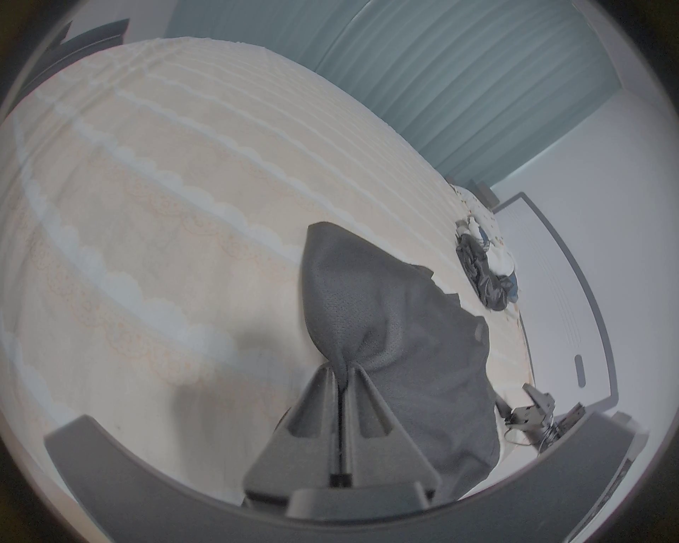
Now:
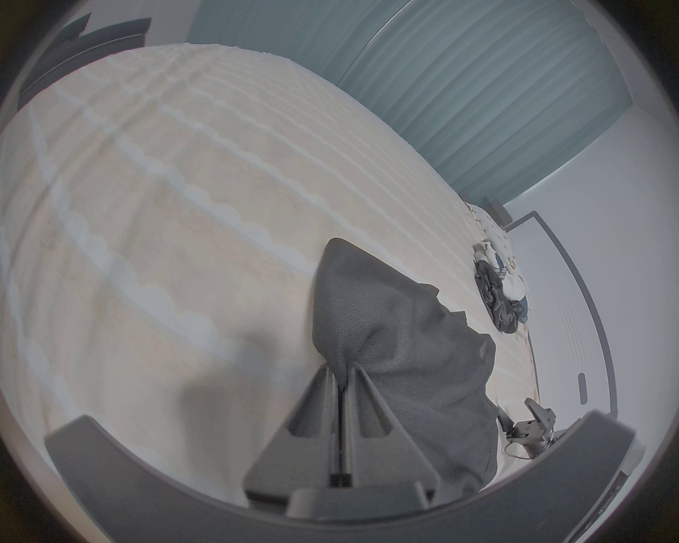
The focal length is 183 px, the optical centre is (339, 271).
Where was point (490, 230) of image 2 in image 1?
[476, 210]
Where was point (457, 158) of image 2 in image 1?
[441, 140]
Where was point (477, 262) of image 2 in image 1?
[460, 236]
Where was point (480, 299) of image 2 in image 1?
[464, 274]
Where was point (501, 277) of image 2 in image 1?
[485, 249]
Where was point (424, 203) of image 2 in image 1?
[395, 172]
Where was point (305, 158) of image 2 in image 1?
[245, 120]
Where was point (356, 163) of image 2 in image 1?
[311, 127]
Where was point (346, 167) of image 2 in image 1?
[295, 129]
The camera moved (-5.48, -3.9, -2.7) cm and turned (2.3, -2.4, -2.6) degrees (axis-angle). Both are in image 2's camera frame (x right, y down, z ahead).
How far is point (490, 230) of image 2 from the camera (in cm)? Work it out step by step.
Match in image 1: (476, 210)
Lens distortion: too large to triangulate
Depth by eye ~ 90.7 cm
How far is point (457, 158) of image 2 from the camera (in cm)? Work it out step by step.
Match in image 1: (441, 140)
Lens distortion: too large to triangulate
Depth by eye ~ 116.3 cm
